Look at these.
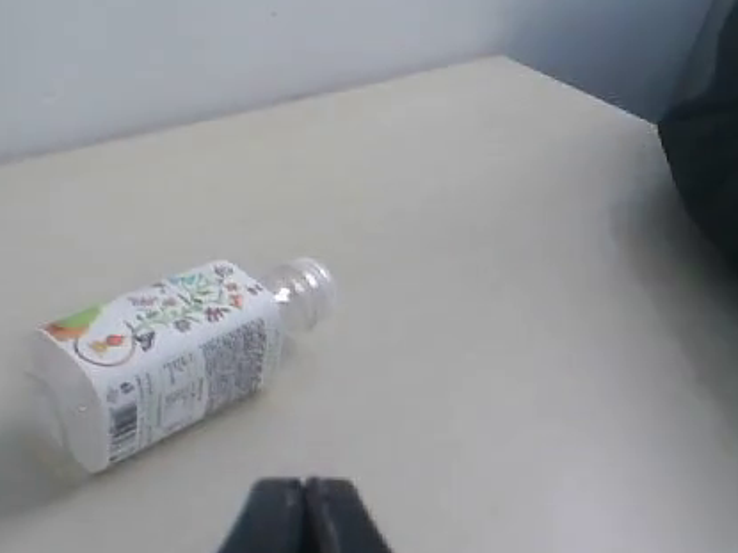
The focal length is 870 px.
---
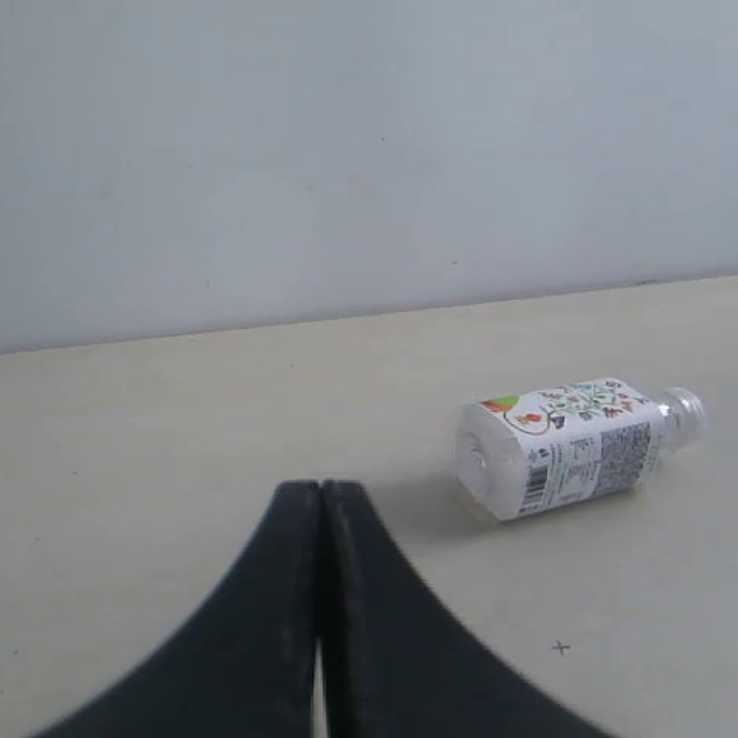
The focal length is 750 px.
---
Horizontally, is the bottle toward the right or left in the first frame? left
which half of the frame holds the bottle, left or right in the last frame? right
